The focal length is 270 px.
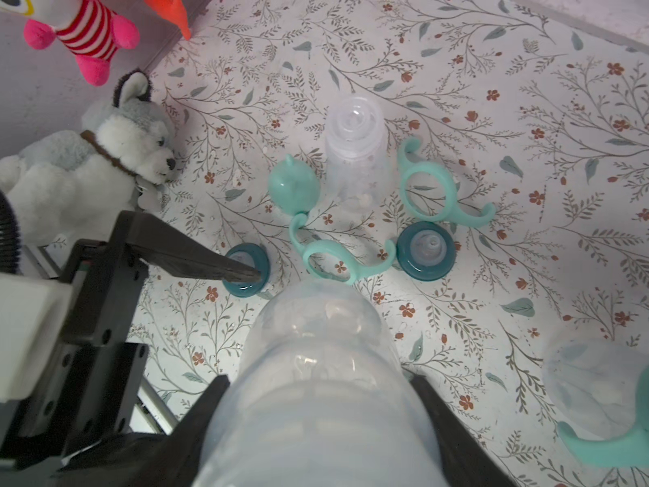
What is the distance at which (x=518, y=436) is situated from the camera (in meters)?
0.287

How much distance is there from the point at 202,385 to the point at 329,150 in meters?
0.312

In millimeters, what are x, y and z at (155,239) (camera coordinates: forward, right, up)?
(158, -100, 2)

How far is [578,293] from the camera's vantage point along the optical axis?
1.002ft

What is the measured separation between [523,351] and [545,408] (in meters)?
0.053

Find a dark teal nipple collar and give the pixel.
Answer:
(245, 288)

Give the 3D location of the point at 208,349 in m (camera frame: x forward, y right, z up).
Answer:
(0.355, -0.152, -0.129)

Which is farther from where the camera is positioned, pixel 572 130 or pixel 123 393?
pixel 572 130

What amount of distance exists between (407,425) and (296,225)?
297 mm

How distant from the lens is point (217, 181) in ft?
1.337

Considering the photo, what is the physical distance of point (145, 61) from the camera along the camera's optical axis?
1.579 feet

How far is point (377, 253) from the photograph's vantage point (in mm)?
349

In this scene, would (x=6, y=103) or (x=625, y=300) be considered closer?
(x=625, y=300)

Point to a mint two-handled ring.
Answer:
(405, 188)

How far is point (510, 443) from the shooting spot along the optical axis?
287mm

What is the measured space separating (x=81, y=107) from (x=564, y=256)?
2.655 ft

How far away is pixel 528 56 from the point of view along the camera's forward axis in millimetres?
374

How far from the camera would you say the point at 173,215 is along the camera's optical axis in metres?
0.407

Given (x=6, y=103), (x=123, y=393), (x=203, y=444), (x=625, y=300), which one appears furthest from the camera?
(x=6, y=103)
